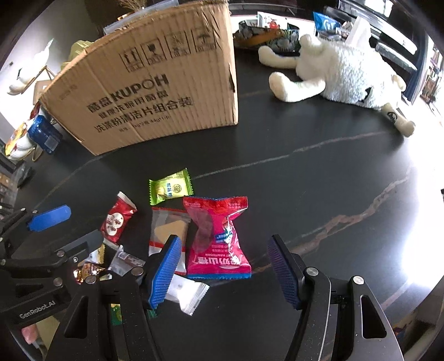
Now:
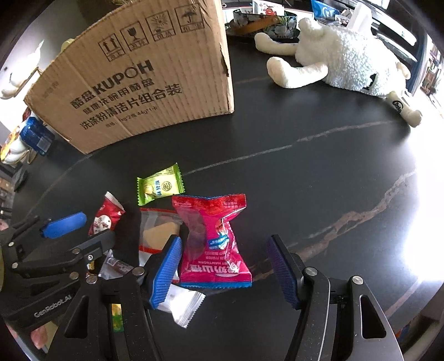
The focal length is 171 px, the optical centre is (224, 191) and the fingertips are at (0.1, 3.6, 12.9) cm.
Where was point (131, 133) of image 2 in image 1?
[142, 138]
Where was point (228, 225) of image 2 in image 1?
[231, 223]
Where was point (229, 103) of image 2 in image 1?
[234, 116]
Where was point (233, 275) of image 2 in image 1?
[235, 267]
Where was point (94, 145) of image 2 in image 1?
[106, 148]
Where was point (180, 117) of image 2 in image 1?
[189, 127]
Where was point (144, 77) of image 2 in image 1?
[160, 89]
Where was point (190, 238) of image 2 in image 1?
[198, 234]
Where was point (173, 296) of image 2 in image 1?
[180, 286]
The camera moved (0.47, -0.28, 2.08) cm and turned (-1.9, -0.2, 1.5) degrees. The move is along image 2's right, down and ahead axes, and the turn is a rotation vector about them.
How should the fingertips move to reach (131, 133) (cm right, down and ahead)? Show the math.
In image 1: (142, 138)
Lens distortion: too large to triangulate
Depth by eye ≈ 18.3 cm
Right of the camera ≈ -11.7 cm
Down from the camera ≈ -7.2 cm
From the fingertips = (right, down, depth) - fingertips = (-11.7, -7.2, 18.3) - (0.1, 3.6, 12.9) = (-11.8, -10.8, 5.4) cm
Is that point where the fingertips would close? no
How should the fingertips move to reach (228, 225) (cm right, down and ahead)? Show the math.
In image 1: (231, 223)
Lens distortion: small
Corrected for the turn = (231, 223) rotated by (1.9, 0.2, -1.5) degrees = (232, 217)
Shift in y = 217 - 225 = -8 px, too small to triangulate
Depth by eye ≈ 12.0 cm
Right of the camera = (x - centre x) * depth / focal length = (228 - 224) * 12.0 / 171 = 0.3 cm
Down from the camera = (y - centre y) * depth / focal length = (225 - 191) * 12.0 / 171 = 2.4 cm
From the fingertips = (right, down, depth) - fingertips = (0.3, 2.4, 12.0) - (0.1, 3.6, 12.9) = (0.2, -1.2, -0.9) cm
Is that point where the fingertips would close? maybe
